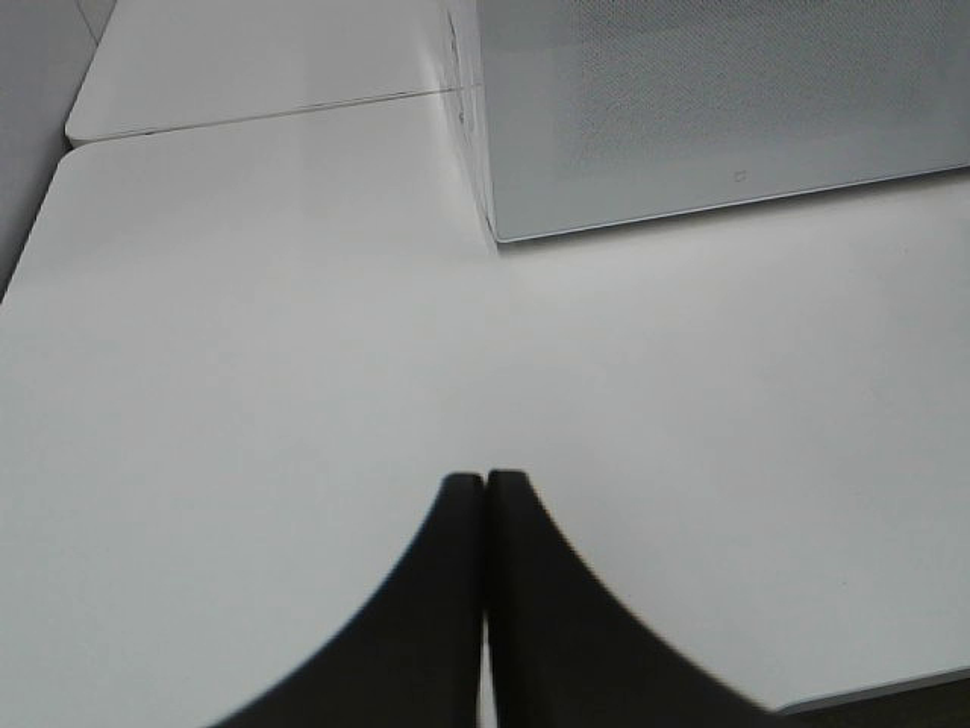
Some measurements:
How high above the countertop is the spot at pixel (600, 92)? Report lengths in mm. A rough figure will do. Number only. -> 125
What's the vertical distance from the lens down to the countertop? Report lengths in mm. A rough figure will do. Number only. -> 371
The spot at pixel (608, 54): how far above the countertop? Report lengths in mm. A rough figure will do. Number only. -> 149
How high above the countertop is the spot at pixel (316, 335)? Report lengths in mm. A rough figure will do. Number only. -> 0
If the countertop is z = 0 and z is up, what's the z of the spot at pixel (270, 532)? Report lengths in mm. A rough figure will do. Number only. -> 0
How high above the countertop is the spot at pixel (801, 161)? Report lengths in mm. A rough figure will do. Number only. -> 44
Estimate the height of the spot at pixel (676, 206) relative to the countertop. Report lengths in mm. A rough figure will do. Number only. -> 21
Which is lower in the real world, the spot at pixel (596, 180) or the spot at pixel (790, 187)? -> spot at pixel (790, 187)
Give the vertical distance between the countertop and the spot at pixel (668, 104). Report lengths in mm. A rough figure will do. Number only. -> 108
